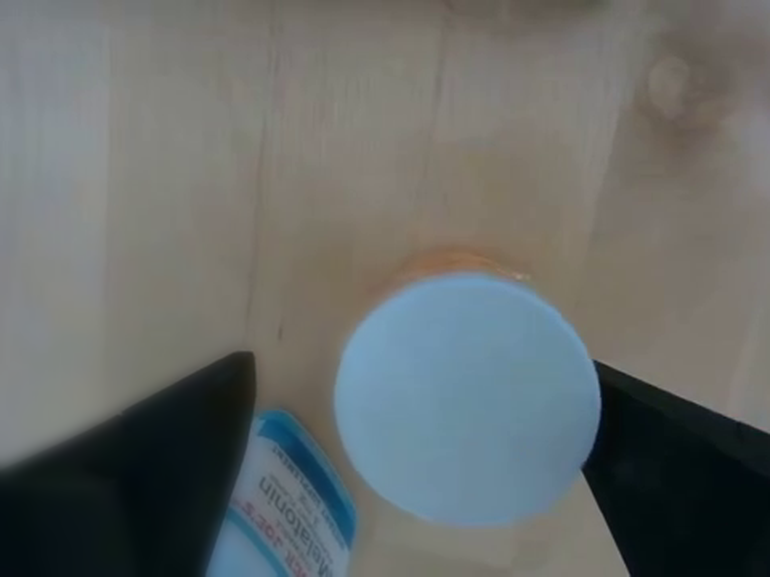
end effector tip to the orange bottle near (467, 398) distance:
2.4cm
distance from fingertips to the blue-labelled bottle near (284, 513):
5.1cm
